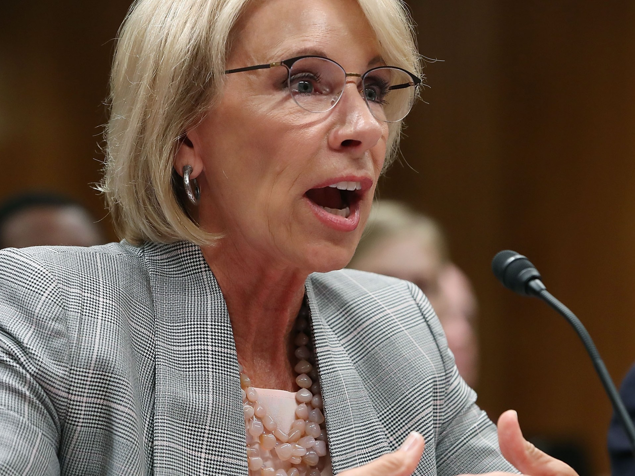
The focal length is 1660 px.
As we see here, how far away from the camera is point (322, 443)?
8.31 feet

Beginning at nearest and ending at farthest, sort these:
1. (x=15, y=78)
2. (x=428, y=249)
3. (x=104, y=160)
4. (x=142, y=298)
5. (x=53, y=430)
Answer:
(x=53, y=430)
(x=142, y=298)
(x=104, y=160)
(x=428, y=249)
(x=15, y=78)

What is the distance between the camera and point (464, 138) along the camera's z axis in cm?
997

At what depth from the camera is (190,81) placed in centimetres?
246

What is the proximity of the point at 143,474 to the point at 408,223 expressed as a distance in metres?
3.49

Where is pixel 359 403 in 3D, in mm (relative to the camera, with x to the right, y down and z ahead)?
(64, 256, 2567)

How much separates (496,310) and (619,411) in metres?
8.24

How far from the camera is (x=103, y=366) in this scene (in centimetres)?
212

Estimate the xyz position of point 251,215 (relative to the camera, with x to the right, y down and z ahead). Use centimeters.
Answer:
(-10, -3, 245)

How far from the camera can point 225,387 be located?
2.31 m

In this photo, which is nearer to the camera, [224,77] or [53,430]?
[53,430]

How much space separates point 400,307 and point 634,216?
258 inches

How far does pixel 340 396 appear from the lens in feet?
8.32

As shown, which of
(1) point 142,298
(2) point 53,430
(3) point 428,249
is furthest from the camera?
(3) point 428,249

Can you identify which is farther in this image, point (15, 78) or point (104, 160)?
point (15, 78)

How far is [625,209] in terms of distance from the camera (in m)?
9.30

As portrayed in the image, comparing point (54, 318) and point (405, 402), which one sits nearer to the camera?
point (54, 318)

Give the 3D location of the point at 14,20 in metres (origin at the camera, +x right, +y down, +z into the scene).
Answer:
(-1.65, -1.18, 9.01)

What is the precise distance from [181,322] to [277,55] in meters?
0.42

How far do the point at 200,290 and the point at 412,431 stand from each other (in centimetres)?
39

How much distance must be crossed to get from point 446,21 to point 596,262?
167 centimetres

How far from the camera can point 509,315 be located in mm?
10046

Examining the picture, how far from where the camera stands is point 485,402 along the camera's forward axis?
399 inches
